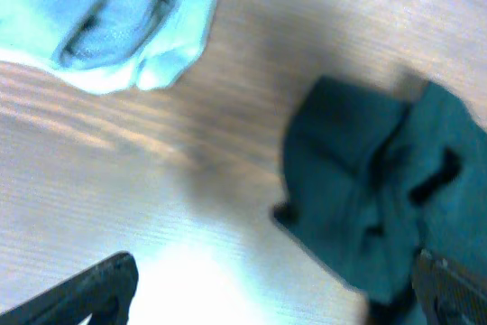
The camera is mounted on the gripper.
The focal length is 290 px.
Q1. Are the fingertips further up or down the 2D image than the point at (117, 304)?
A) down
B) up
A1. B) up

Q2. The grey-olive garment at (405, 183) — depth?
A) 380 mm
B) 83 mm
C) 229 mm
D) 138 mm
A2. C) 229 mm

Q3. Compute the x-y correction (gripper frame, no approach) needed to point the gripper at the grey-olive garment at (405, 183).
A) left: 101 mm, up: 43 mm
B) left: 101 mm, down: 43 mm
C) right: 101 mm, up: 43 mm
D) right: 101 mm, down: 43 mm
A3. D) right: 101 mm, down: 43 mm

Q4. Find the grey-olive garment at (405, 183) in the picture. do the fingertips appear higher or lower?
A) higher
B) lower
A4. B) lower

